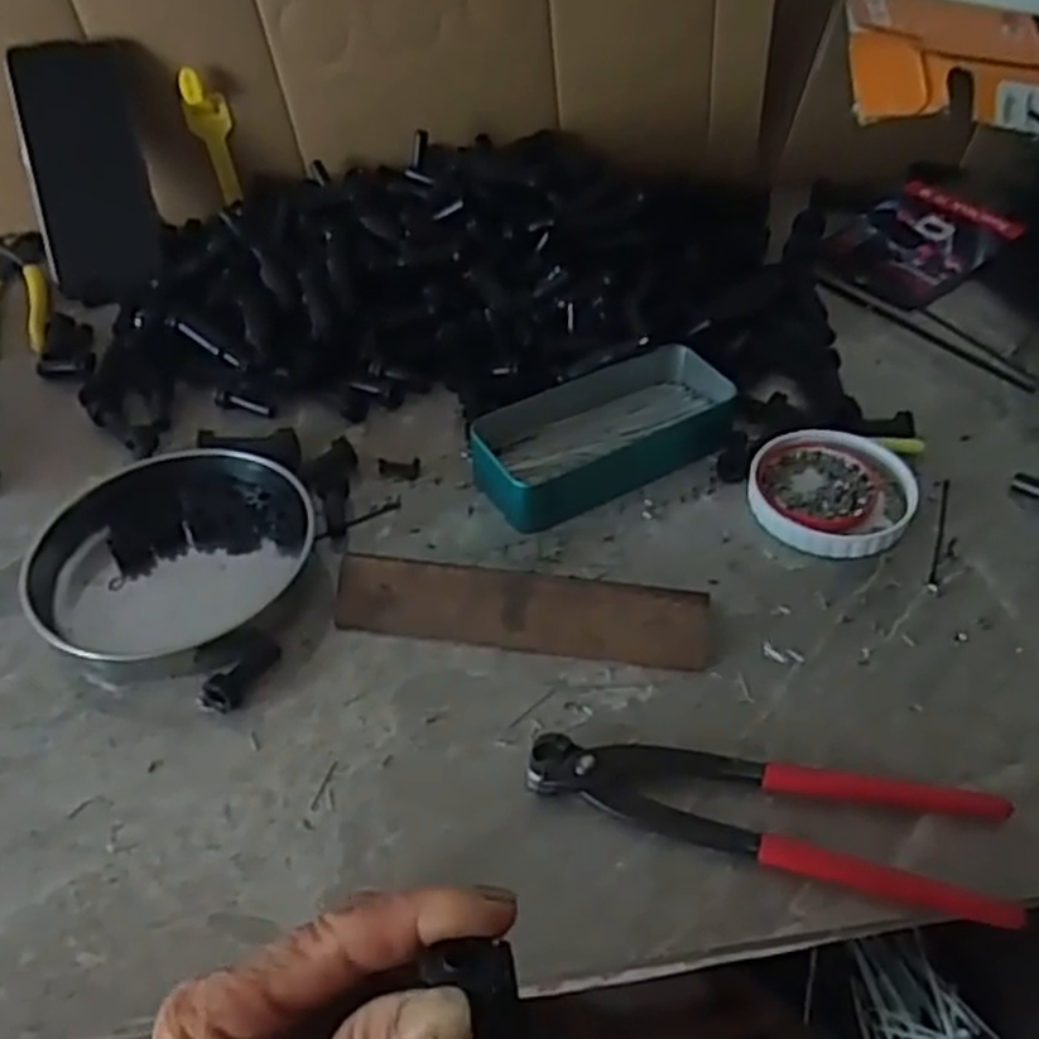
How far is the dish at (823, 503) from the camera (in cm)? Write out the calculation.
Opposite edges: (746, 494), (919, 494)
Actual size across the view ≈ 9.8 cm
Size in the image = 919 − 746 = 173 px
Focal length ≈ 970 px
Depth = focal length × actual size / size in the image = 970 × 9.8 / 173 = 54.9 cm
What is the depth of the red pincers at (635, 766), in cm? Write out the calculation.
Opposite edges: (530, 788), (1023, 908)
Actual size across the view ≈ 20.8 cm
Size in the image = √((1023 − 530)² + (908 − 788)²) = 507 px
Depth = focal length × actual size / size in the image = 970 × 20.8 / 507 = 39.8 cm
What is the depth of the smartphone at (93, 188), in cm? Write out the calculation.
Opposite edges: (59, 41), (117, 301)
Actual size across the view ≈ 19.2 cm
Size in the image = √((117 − 59)² + (301 − 41)²) = 266 px
Depth = focal length × actual size / size in the image = 970 × 19.2 / 266 = 70.0 cm
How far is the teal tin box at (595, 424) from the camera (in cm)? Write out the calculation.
Opposite edges: (477, 487), (733, 384)
Actual size across the view ≈ 16.0 cm
Size in the image = √((733 − 477)² + (487 − 384)²) = 276 px
Depth = focal length × actual size / size in the image = 970 × 16.0 / 276 = 56.2 cm
